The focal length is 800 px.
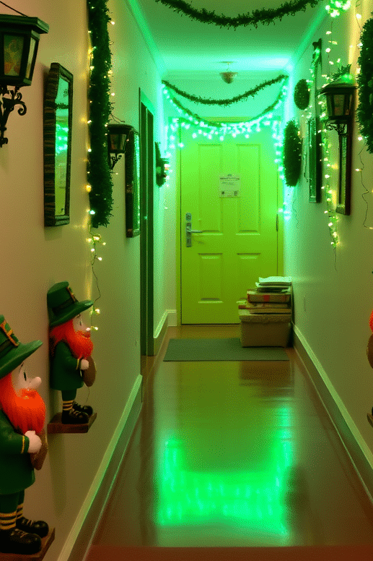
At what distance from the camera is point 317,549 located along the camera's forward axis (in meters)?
3.26

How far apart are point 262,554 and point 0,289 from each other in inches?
67.4

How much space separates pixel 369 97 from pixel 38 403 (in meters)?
1.96

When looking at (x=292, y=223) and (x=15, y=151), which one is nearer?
(x=15, y=151)

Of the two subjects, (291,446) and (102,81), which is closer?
(102,81)

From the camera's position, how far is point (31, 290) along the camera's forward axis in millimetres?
2506

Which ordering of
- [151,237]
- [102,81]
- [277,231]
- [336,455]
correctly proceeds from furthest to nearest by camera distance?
1. [277,231]
2. [151,237]
3. [336,455]
4. [102,81]

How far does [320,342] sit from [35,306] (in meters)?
3.56

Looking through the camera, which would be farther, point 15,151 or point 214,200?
point 214,200

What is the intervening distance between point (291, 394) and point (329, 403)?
1.72ft

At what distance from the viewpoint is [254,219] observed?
8668mm

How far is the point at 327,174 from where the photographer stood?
207 inches

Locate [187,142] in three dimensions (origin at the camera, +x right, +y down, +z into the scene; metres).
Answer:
(0.01, -1.51, 8.65)

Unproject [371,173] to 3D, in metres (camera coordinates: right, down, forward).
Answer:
(0.90, -0.52, 3.82)

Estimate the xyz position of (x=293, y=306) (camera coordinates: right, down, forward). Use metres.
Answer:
(1.03, 0.25, 7.59)

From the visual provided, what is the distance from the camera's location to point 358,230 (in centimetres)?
419

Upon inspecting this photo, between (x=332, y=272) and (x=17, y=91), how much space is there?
340 centimetres

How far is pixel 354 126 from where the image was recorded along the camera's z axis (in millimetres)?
4234

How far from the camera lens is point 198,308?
8.78 metres

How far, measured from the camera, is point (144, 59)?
6.16 meters

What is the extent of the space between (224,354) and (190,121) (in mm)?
2813

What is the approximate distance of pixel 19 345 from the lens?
6.99 ft

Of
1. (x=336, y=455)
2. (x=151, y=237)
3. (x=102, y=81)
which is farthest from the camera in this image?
(x=151, y=237)
